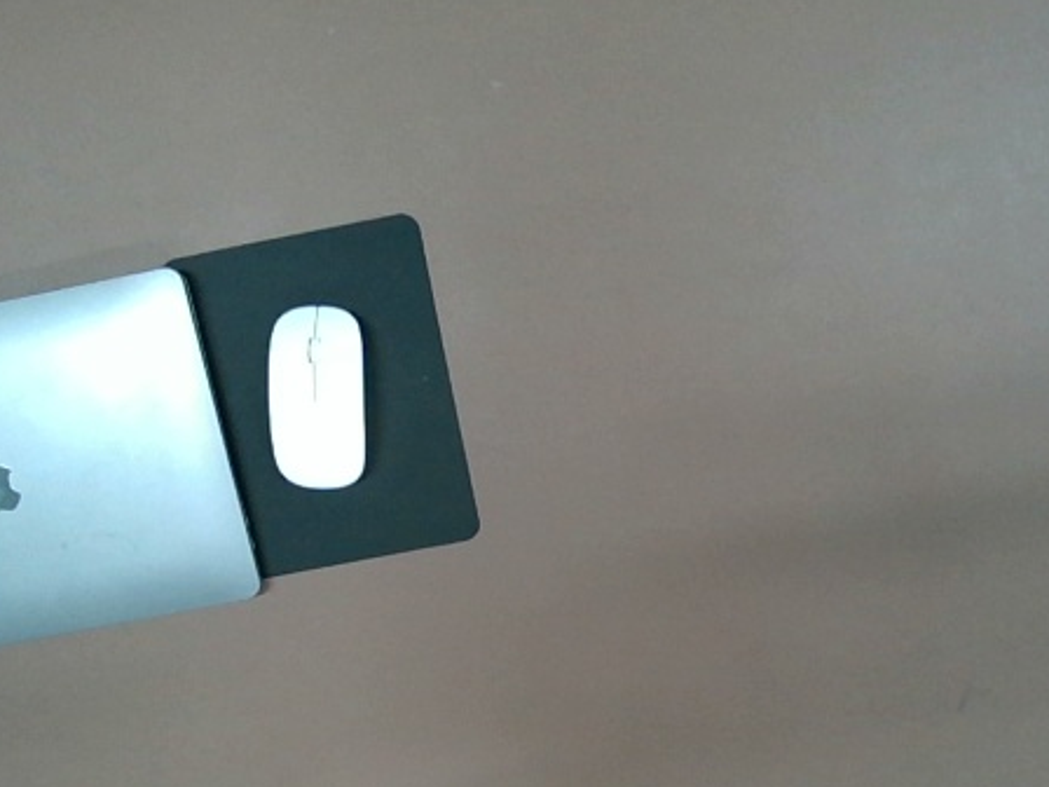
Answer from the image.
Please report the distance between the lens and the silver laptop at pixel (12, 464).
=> ~56.6 cm.
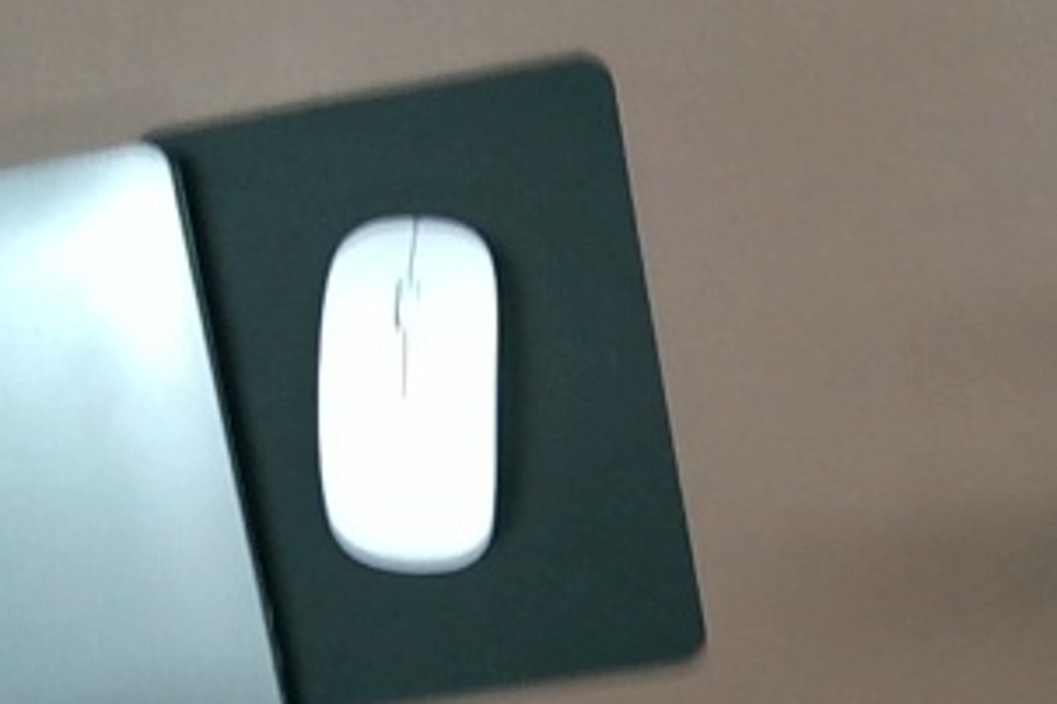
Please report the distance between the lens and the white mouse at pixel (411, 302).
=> ~43.8 cm.
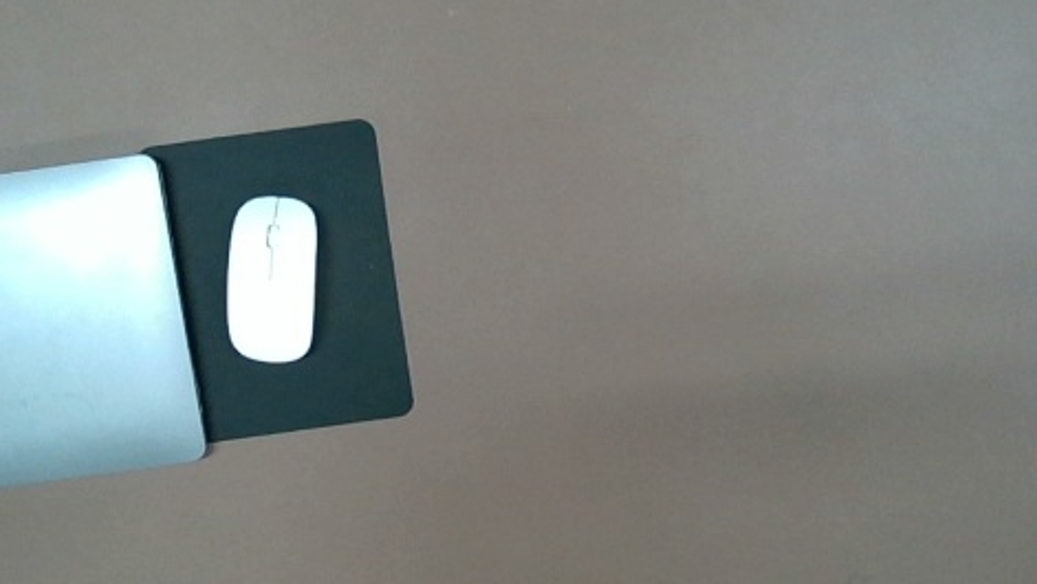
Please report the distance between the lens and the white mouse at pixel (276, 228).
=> ~57.4 cm.
